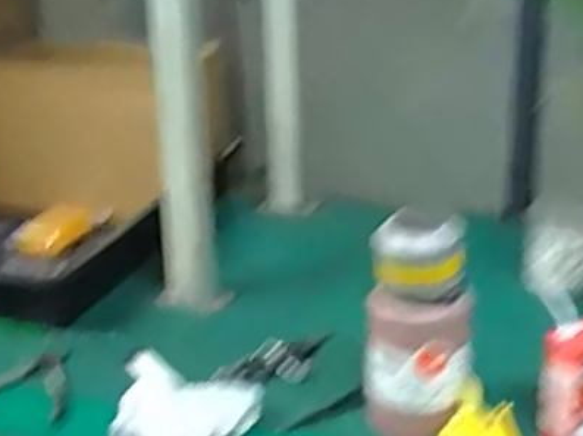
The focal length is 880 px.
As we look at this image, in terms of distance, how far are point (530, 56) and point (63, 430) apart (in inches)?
32.42

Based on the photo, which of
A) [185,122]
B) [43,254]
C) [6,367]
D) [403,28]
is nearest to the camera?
[6,367]

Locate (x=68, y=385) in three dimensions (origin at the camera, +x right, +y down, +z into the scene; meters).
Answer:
(-0.225, 0.168, 0.883)

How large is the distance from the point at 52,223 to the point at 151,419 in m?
0.458

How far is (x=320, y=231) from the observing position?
1.229 meters

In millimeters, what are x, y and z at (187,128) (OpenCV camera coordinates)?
(-126, -108, 1045)

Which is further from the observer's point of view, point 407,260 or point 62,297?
point 62,297

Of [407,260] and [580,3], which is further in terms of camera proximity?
[580,3]

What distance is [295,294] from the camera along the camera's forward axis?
110.1cm

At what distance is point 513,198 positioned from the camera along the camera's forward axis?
1.342 m

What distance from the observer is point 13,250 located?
114.6 cm

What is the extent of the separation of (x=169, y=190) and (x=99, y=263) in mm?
125

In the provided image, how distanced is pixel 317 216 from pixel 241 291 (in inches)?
9.44

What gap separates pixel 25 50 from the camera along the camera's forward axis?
1.247m

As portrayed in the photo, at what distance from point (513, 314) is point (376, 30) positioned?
4.048ft

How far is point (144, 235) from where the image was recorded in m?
1.108

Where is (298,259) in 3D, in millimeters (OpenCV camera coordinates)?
(9, 54, 1155)

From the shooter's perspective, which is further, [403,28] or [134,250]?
[403,28]

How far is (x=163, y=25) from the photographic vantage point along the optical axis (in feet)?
3.106

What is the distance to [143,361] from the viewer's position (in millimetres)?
904

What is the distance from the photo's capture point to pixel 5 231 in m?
1.217

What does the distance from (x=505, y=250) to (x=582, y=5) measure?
1.297m

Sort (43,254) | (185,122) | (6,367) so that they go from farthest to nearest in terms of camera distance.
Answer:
(43,254), (185,122), (6,367)
